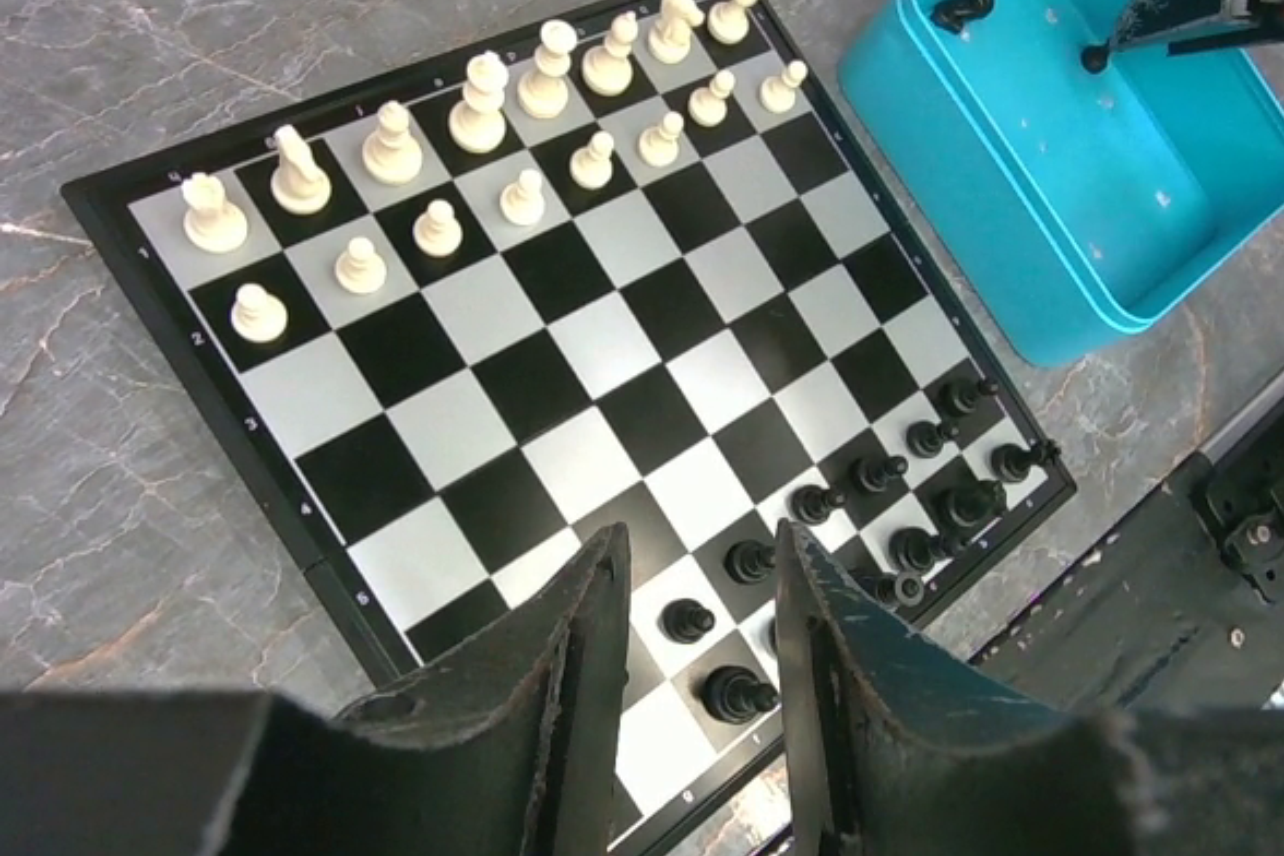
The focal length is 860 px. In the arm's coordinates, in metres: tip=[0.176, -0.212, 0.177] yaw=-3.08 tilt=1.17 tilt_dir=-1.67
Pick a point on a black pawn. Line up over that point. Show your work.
Black pawn: at (734, 695)
Spot straight below the gripper: (547, 609)
Error right in the image ≈ 0.066 m
Error up in the image ≈ -0.028 m
Image right, in the arm's axes = (cos(yaw), sin(yaw)) = (cos(-3.08), sin(-3.08)) = (-0.998, -0.062)
Image up, in the arm's axes = (-sin(yaw), cos(yaw)) = (0.062, -0.998)
Move = error right × image right + error up × image up = 0.066 × (-0.998, -0.062) + (-0.028) × (0.062, -0.998) = (-0.068, 0.024) m
Target = tip + move = (0.176, -0.212) + (-0.068, 0.024) = (0.108, -0.188) m
Distance to move = √((-0.068)² + 0.024²) = 0.072 m
Lined up already (within 0.02 m)? 0.072 ≥ 0.02, so no
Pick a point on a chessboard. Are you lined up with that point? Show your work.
Chessboard: at (715, 333)
Spot straight below the gripper: (547, 609)
Error right in the image ≈ 0.060 m
Error up in the image ≈ 0.106 m
Image right, in the arm's axes = (cos(yaw), sin(yaw)) = (cos(-3.08), sin(-3.08)) = (-0.998, -0.062)
Image up, in the arm's axes = (-sin(yaw), cos(yaw)) = (0.062, -0.998)
Move = error right × image right + error up × image up = 0.060 × (-0.998, -0.062) + 0.106 × (0.062, -0.998) = (-0.053, -0.110) m
Target = tip + move = (0.176, -0.212) + (-0.053, -0.110) = (0.123, -0.322) m
Distance to move = √((-0.053)² + (-0.110)²) = 0.122 m
Lined up (within 0.02 m)? 0.122 ≥ 0.02, so no
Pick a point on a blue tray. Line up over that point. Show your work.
Blue tray: at (1088, 197)
Spot straight below the gripper: (547, 609)
Error right in the image ≈ 0.274 m
Error up in the image ≈ 0.217 m
Image right, in the arm's axes = (cos(yaw), sin(yaw)) = (cos(-3.08), sin(-3.08)) = (-0.998, -0.062)
Image up, in the arm's axes = (-sin(yaw), cos(yaw)) = (0.062, -0.998)
Move = error right × image right + error up × image up = 0.274 × (-0.998, -0.062) + 0.217 × (0.062, -0.998) = (-0.260, -0.234) m
Target = tip + move = (0.176, -0.212) + (-0.260, -0.234) = (-0.084, -0.446) m
Distance to move = √((-0.260)² + (-0.234)²) = 0.350 m
Lined up already (within 0.02 m)? 0.350 ≥ 0.02, so no
